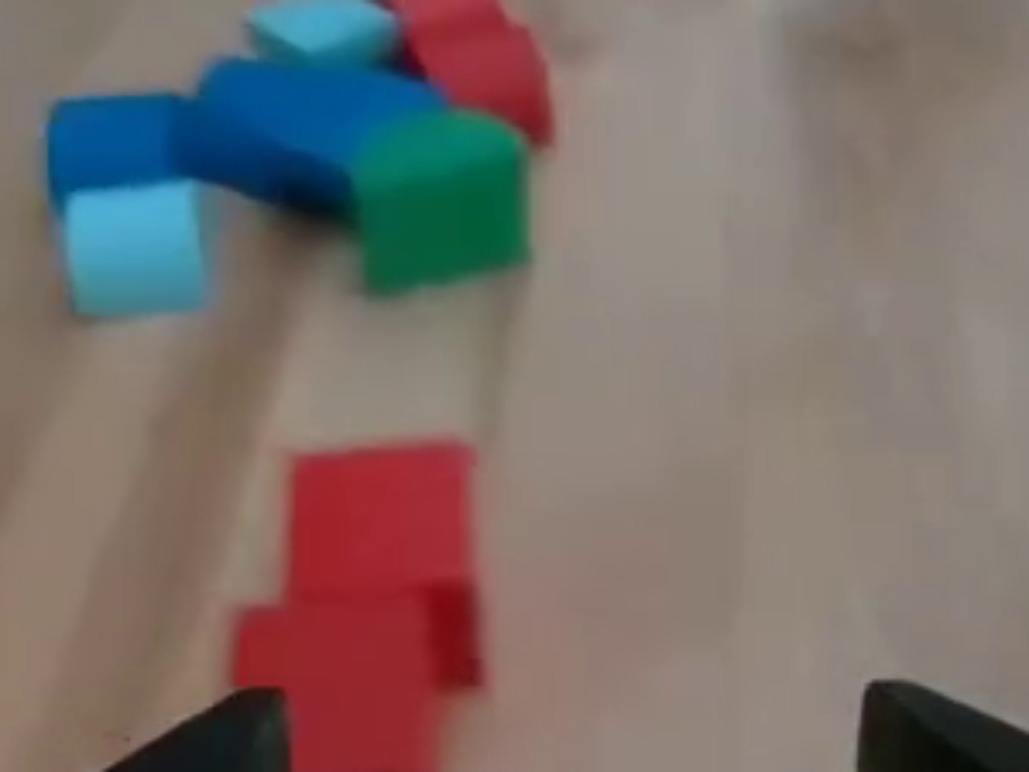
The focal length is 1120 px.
Jaw opening for the light blue block at (135,241)?
A. 3.1 centimetres
B. 4.3 centimetres
A.
Measure the width of the green block at (440,169) from the image.
A. 3.7 centimetres
B. 1.5 centimetres
C. 5.9 centimetres
D. 2.4 centimetres
A.
So how far away from us is the light blue block at (135,241) in this picture?
A. 39.8 centimetres
B. 24.4 centimetres
B.
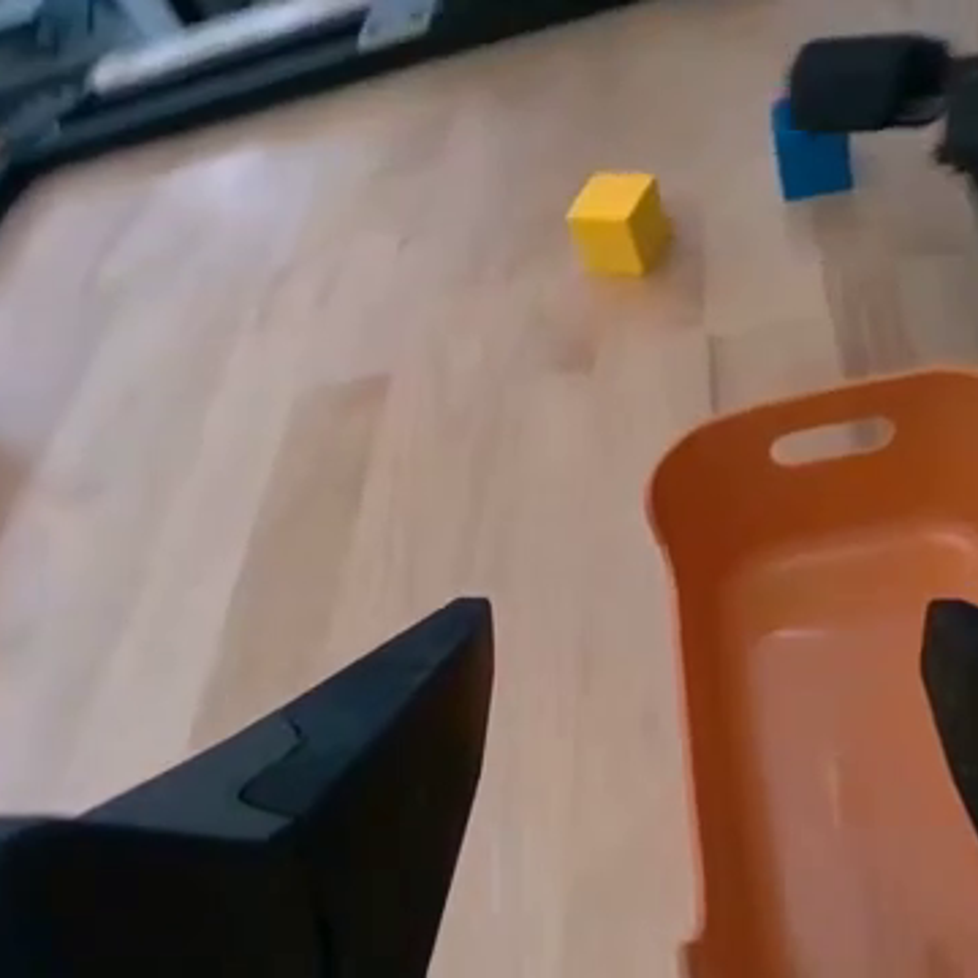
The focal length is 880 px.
Jaw opening for the yellow block at (620,226)?
A. 4.5 centimetres
B. 8.9 centimetres
A.
So how far away from us is the yellow block at (620,226) in this picture?
A. 36.8 centimetres
B. 19.7 centimetres
C. 69.0 centimetres
A.
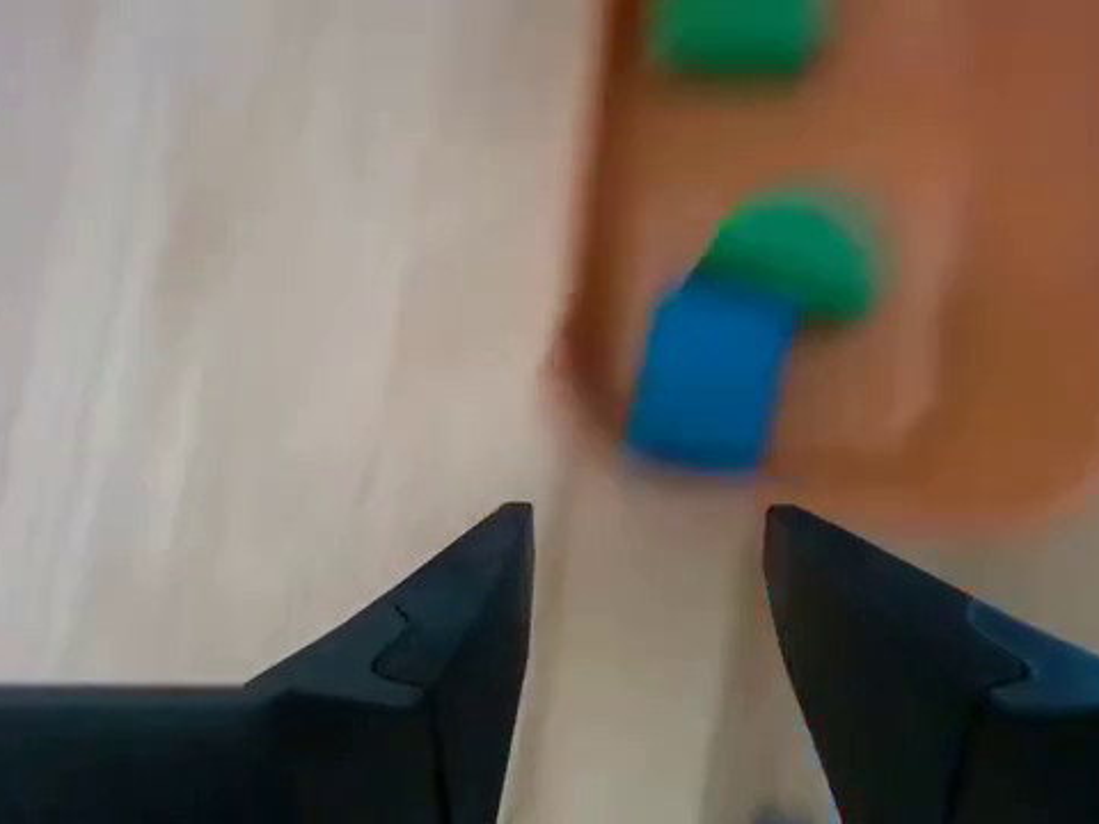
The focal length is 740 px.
Jaw opening for the blue block at (706,392)?
A. 1.9 centimetres
B. 3.2 centimetres
B.
So how far away from us is the green block at (722,37) in this picture?
A. 17.1 centimetres
B. 8.0 centimetres
A.
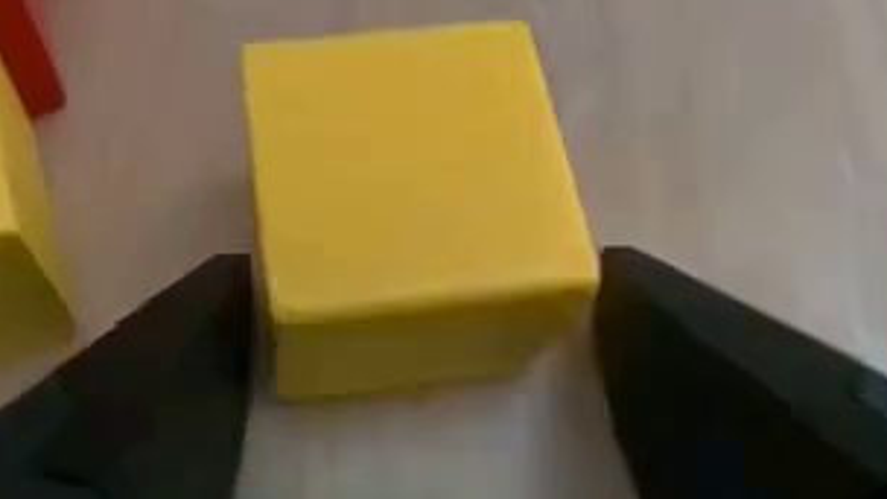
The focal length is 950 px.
Jaw opening for the yellow cube at (424,231)?
A. 12.9 centimetres
B. 6.2 centimetres
C. 3.0 centimetres
C.
So how far away from us is the yellow cube at (424,231) in this picture?
A. 5.5 centimetres
B. 8.6 centimetres
B.
